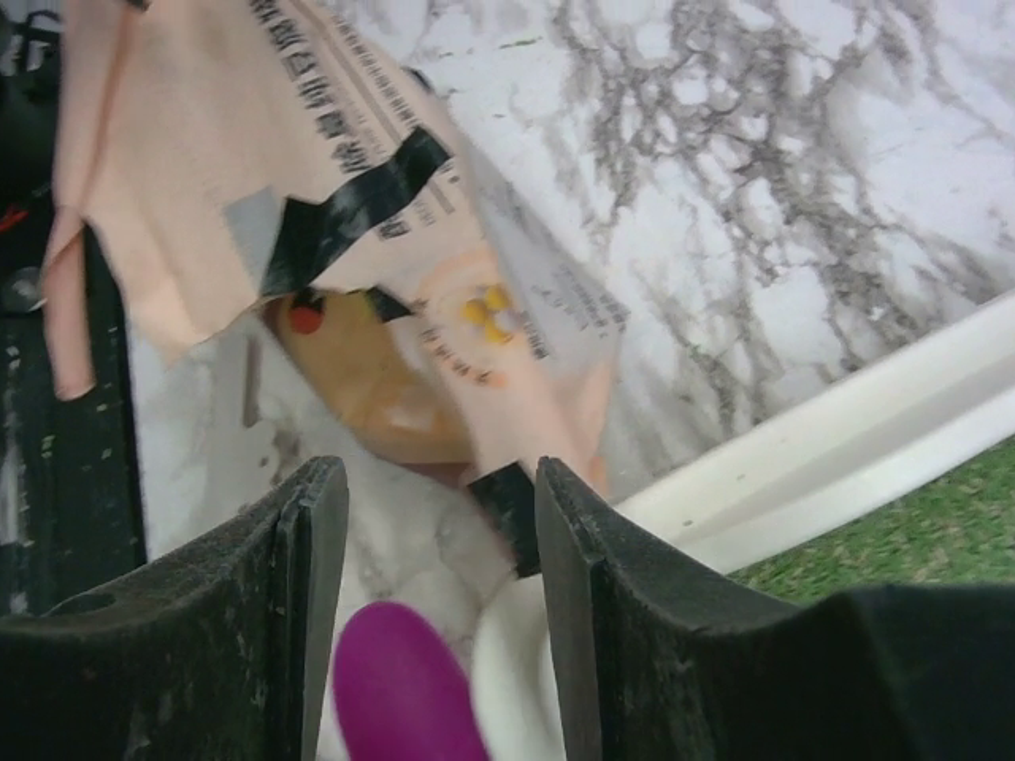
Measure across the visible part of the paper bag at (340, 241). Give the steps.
Physical span ~ 18.8 cm
Edges: (58, 204), (582, 273)
Apparent span = sqrt((582 - 58)**2 + (273 - 204)**2) = 529 px
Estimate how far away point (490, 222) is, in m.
0.248
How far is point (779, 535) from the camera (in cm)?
20.8
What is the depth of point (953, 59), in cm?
40.9
